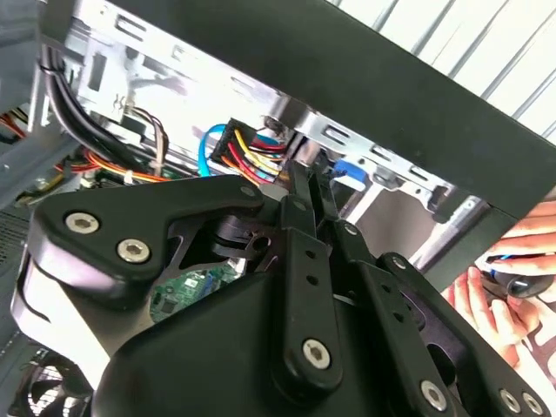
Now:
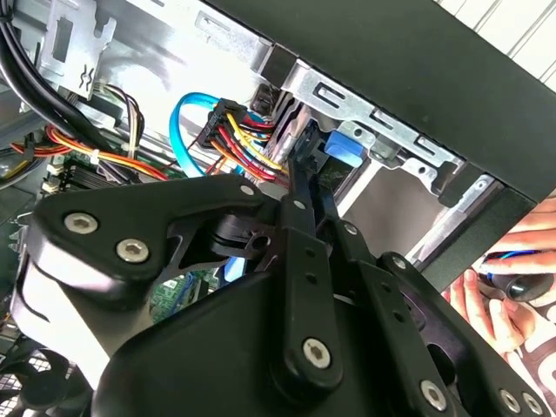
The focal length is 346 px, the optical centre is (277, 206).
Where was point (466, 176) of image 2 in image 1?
[457, 197]
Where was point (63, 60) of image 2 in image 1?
[97, 89]
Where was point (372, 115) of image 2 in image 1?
[373, 149]
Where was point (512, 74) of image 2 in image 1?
[491, 116]
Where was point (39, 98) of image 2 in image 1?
[83, 130]
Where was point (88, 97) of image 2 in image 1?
[119, 121]
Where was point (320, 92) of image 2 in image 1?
[328, 132]
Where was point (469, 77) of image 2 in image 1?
[454, 119]
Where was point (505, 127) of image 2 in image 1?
[487, 158]
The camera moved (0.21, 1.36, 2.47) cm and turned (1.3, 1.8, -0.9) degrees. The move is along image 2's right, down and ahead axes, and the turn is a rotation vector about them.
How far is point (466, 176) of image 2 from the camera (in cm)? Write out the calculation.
Same point in image 1: (457, 197)
Lens distortion: small
Corrected for the turn = (457, 197) rotated by (-1.3, -1.8, 0.9) degrees = (443, 208)
Parallax in y = 208 - 176 = 32 px
Pixels from centre = 208 - 206 = 2 px
Depth = (focal length * move down - pixels from centre * move ahead) / parallax = (346 * 1.36 - 2 * 2.47) / 32 = (470.56 - 4.94) / 32 = 465.62 / 32 = 14.6 cm
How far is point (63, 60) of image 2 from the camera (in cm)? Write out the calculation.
Same point in image 1: (97, 89)
Lens distortion: small
Corrected for the turn = (97, 89) rotated by (-1.3, -1.8, 0.9) degrees = (86, 93)
Parallax in y = 93 - 60 = 33 px
Pixels from centre = 93 - 206 = -113 px
Depth = (focal length * move down - pixels from centre * move ahead) / parallax = (346 * 1.36 - (-113) * 2.47) / 33 = (470.56 - (-279.11)) / 33 = 749.67 / 33 = 22.7 cm
